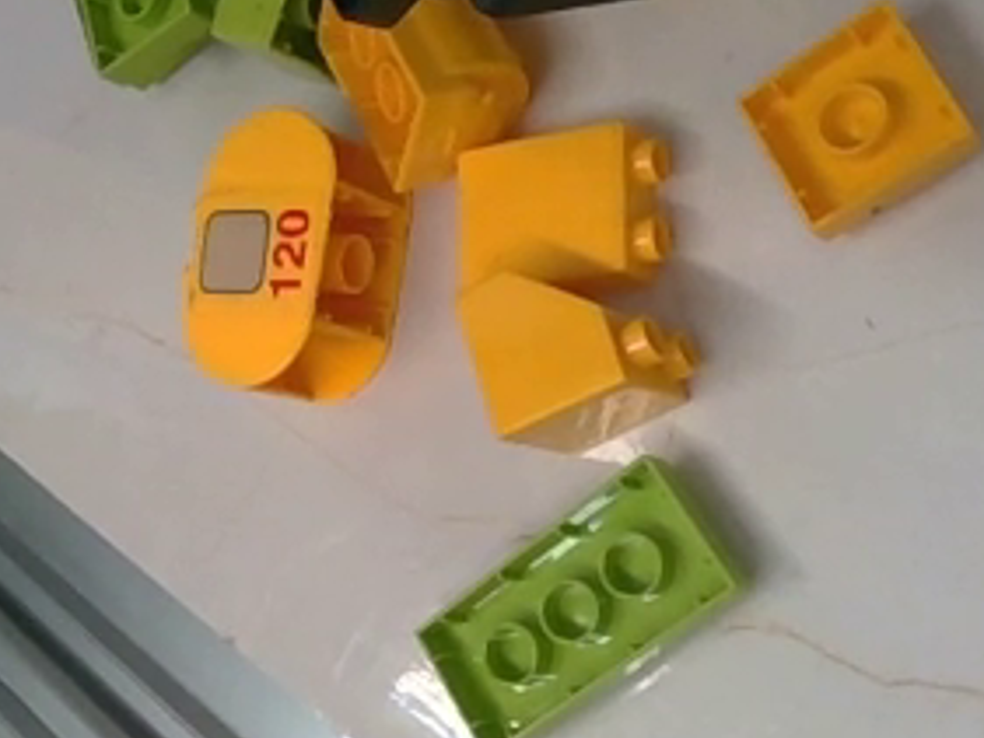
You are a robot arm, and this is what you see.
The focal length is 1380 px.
From the lime green lego located at 600,592 to the small orange square located at 863,127: what is the 3D move in camera-relative left/right, up/down and forward/back?
Answer:
right: 0.044 m, up: 0.087 m, back: 0.021 m
In the robot's view, is the lime green lego located at 600,592 wider than 0.01 m? (Y/N)
Answer:
Y
